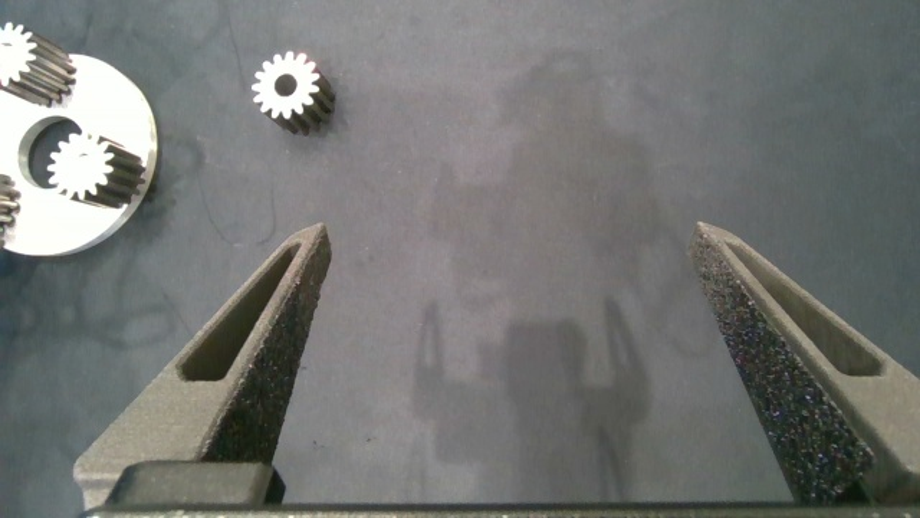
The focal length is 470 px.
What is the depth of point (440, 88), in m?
0.294
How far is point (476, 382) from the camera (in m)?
0.270
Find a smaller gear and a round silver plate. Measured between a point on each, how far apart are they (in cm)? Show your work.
Smaller gear: at (97, 170), depth ≈ 27.7 cm
Round silver plate: at (62, 225), depth ≈ 29.9 cm
Offset in the image plane ≈ 5.1 cm
Depth offset = 29.9 - 27.7 = 2.2 cm
Total distance = √(offset in the image plane² + depth offset²) = √(5.1² + 2.2²) = 5.6 cm
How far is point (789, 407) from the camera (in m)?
0.084
